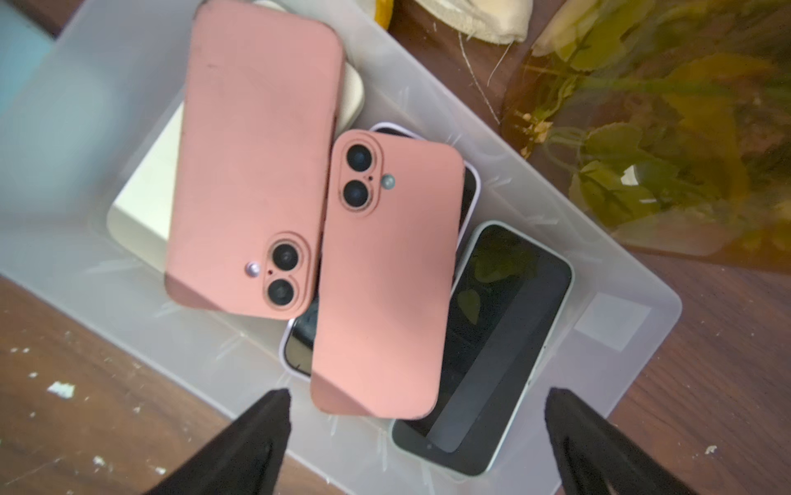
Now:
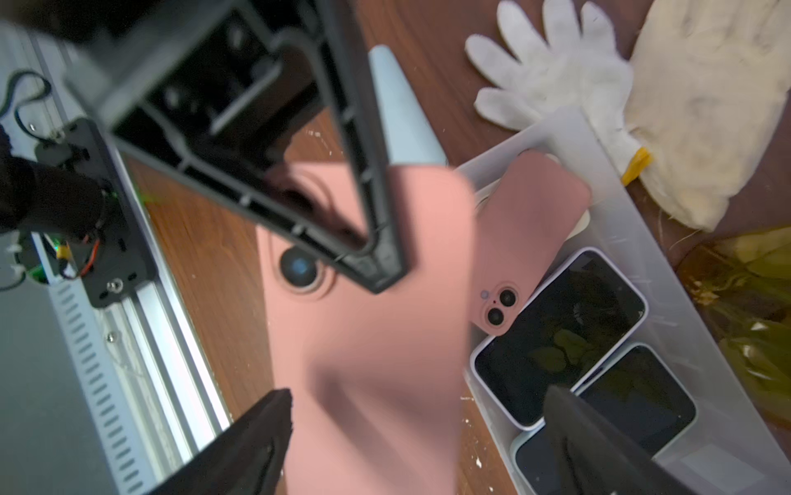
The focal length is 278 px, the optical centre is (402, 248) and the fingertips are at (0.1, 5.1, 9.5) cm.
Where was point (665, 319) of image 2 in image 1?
[500, 178]
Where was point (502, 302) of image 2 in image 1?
[280, 267]
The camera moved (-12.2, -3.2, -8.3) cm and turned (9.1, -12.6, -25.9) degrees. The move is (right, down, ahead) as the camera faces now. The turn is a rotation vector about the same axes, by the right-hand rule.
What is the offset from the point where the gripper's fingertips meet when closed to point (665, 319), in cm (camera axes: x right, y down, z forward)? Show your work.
Match in image 1: (500, 178)
Lens distortion: small
Corrected for the turn = (500, 178) rotated by (-9.1, 12.6, 25.9) degrees = (586, 286)
Parallax in x = 586 - 665 = -79 px
Pixels from centre = 586 - 402 = 184 px
Depth = (focal length × move right - pixels from centre × move ahead) / parallax = (278 × (-12.2) - 184 × (-8.3)) / (-79) = (-3391.6 - (-1527.2)) / (-79) = -1864.4 / (-79) = 23.6 cm
Right of the camera ≈ 22.4 cm
Down from the camera ≈ 5.6 cm
Offset = (right, down, depth) - fingertips = (22.4, 5.6, 23.6) - (0.1, 5.1, 9.5) = (22.3, 0.5, 14.1) cm
Would the fingertips close on that exact spot? no
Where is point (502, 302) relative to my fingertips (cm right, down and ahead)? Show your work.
Match in image 1: (280, 267)
Lens distortion: small
Corrected for the turn = (280, 267) rotated by (-9.1, 12.6, 25.9) degrees = (339, 269)
Parallax in x = 339 - 502 = -163 px
Pixels from centre = 339 - 402 = -63 px
Depth = (focal length × move right - pixels from centre × move ahead) / parallax = (278 × (-12.2) - (-63) × (-8.3)) / (-163) = (-3391.6 - 522.9) / (-163) = -3914.5 / (-163) = 24.0 cm
Right of the camera ≈ 8.7 cm
Down from the camera ≈ 4.4 cm
Offset = (right, down, depth) - fingertips = (8.7, 4.4, 24.0) - (0.1, 5.1, 9.5) = (8.6, -0.7, 14.5) cm
Would the fingertips close on that exact spot? no
